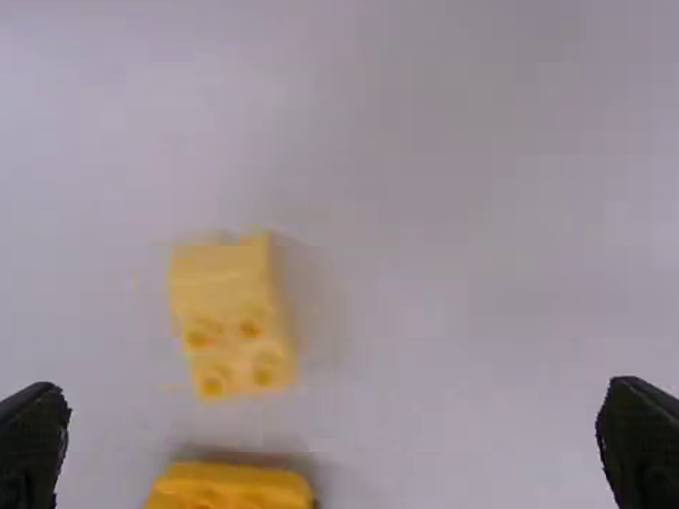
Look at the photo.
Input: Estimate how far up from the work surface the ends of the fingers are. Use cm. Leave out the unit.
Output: 8.6
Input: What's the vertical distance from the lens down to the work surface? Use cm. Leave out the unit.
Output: 17.0
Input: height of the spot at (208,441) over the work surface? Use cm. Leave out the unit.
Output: 0.0
